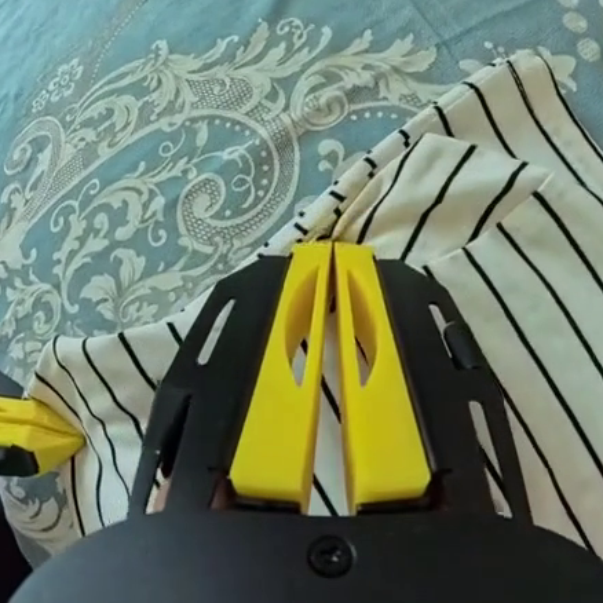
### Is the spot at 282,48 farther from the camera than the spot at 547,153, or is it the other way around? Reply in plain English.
Out of the spot at 282,48 and the spot at 547,153, the one further from the camera is the spot at 282,48.

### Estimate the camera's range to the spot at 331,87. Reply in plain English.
Seen from the camera, the spot at 331,87 lies at a depth of 25.8cm.

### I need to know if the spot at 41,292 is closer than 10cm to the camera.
No.

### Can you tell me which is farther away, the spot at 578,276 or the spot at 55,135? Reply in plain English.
Of the pair the spot at 578,276 and the spot at 55,135, the one farther out is the spot at 55,135.

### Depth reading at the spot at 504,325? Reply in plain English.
From the viewpoint of this photo, the spot at 504,325 is 20.7cm away.

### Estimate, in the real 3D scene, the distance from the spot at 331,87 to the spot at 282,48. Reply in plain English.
The spot at 331,87 and the spot at 282,48 sit about 6.1cm from each other.

